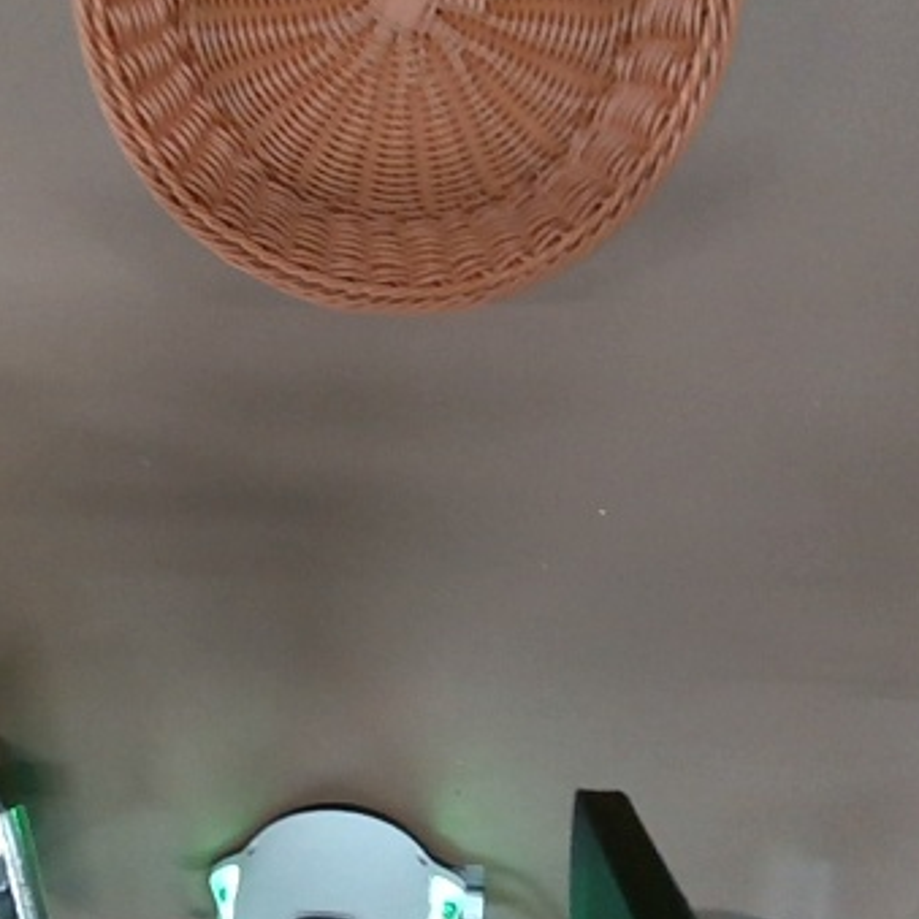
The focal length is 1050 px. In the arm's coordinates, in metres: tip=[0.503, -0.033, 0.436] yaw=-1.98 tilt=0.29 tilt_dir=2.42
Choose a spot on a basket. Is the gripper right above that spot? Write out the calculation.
Basket: at (405, 47)
Where the gripper would land: (393, 220)
Offset right in the image ≈ 0.005 m
Offset up in the image ≈ 0.083 m
Image right, in the arm's axes = (cos(yaw), sin(yaw)) = (cos(-1.98), sin(-1.98)) = (-0.398, -0.917)
Image up, in the arm's axes = (-sin(yaw), cos(yaw)) = (0.917, -0.398)
Move = offset right * image right + offset up * image up = 0.005 * (-0.398, -0.917) + 0.083 * (0.917, -0.398) = (0.074, -0.038) m
New position = tip + move = (0.503, -0.033) + (0.074, -0.038) = (0.577, -0.071) m
Distance to move = sqrt(0.074^2 + (-0.038)^2) = 0.083 m
Lined up (within 0.02 m)? 0.083 >= 0.02, so no
